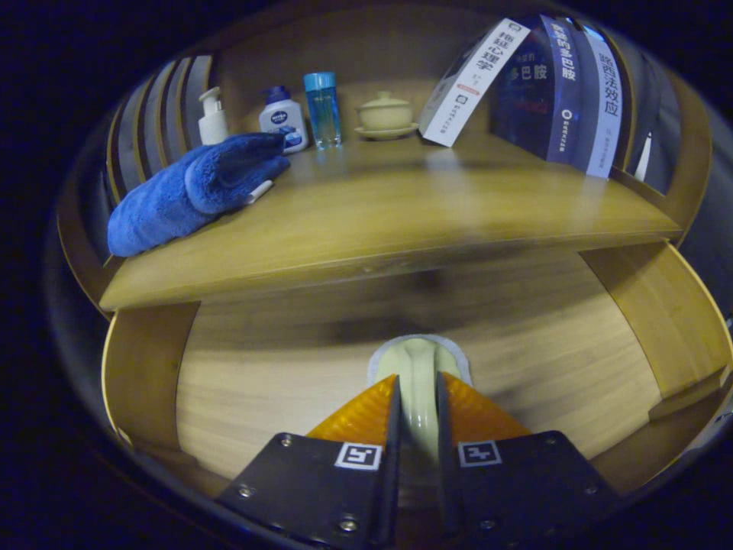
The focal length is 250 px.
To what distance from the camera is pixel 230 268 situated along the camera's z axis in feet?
0.387

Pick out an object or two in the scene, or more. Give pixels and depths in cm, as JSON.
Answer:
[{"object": "countertop", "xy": [400, 221], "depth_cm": 12.0}, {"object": "saucer", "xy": [387, 134], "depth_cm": 26.5}]

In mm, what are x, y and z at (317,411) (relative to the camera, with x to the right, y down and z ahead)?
(-44, 115, 161)

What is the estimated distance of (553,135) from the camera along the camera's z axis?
0.161 metres

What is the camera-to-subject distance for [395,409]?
3.88 inches

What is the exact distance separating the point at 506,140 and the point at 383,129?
0.172m

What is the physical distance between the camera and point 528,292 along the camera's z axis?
0.647 feet

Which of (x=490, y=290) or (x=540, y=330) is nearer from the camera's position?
(x=540, y=330)

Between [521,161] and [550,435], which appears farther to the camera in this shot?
[521,161]

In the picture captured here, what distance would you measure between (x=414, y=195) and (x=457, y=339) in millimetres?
128

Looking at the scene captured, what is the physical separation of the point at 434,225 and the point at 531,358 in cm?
14.3

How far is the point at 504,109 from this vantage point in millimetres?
241

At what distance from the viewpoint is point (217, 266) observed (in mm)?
123

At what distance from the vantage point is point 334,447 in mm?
64

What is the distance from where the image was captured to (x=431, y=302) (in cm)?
21.5

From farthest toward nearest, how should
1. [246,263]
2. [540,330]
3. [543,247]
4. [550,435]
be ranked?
1. [540,330]
2. [246,263]
3. [543,247]
4. [550,435]

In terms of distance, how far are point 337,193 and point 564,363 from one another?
0.226m

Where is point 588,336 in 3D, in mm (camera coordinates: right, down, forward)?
(188, 61, 147)
